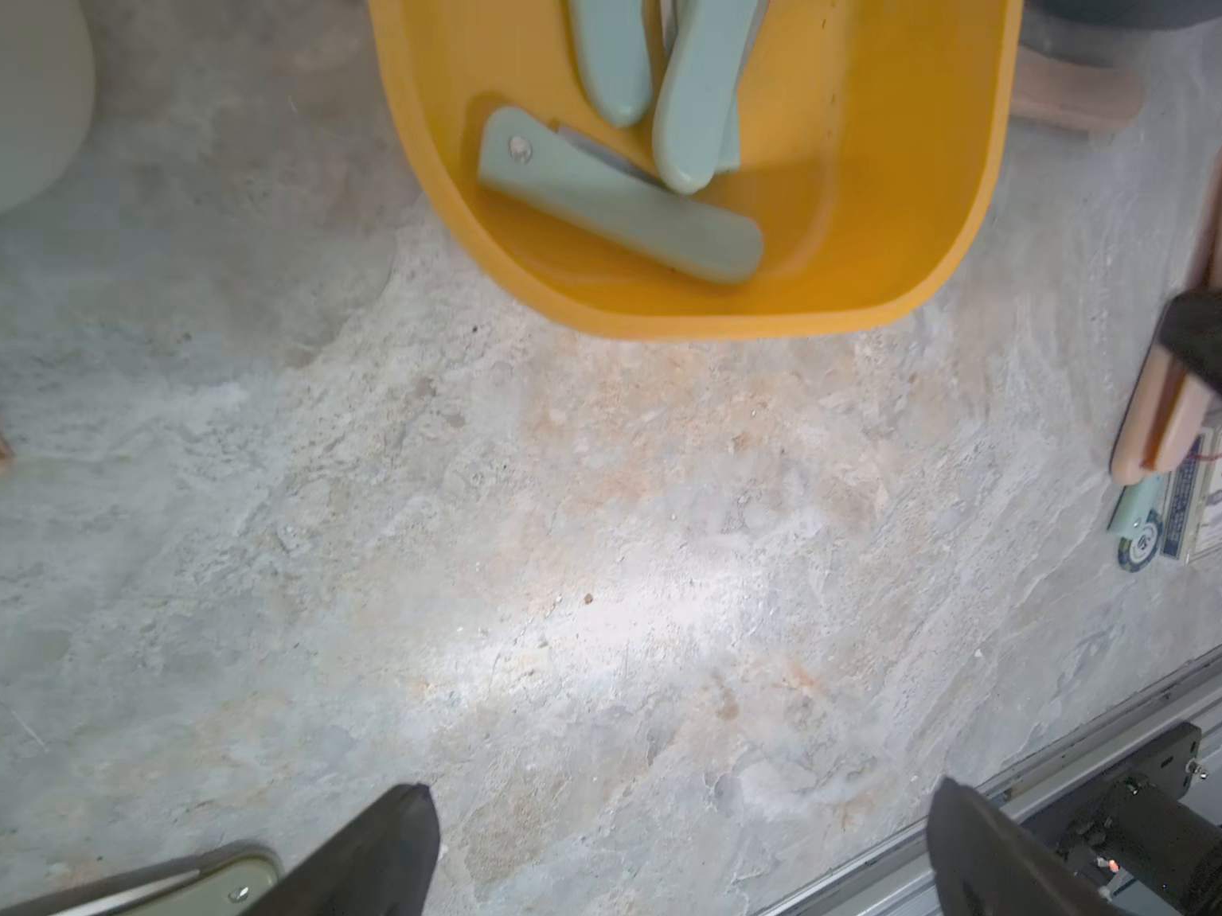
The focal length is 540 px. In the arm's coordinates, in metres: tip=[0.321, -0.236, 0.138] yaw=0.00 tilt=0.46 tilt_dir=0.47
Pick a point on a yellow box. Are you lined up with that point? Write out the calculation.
Yellow box: pixel (893, 314)
Going straight down, the gripper lands at: (556, 556)
Gap right in the image ≈ 0.091 m
Gap up in the image ≈ 0.081 m
Image right, in the arm's axes = (cos(yaw), sin(yaw)) = (cos(0.00), sin(0.00)) = (1.000, 0.000)
Image up, in the arm's axes = (-sin(yaw), cos(yaw)) = (0.000, 1.000)
Move = gap right × image right + gap up × image up = 0.091 × (1.000, 0.000) + 0.081 × (0.000, 1.000) = (0.091, 0.081) m
Goal = tip + move = (0.321, -0.236) + (0.091, 0.081) = (0.412, -0.155) m
Distance to move = √(0.091² + 0.081²) = 0.122 m
Lined up (within 0.02 m)? 0.122 ≥ 0.02, so no
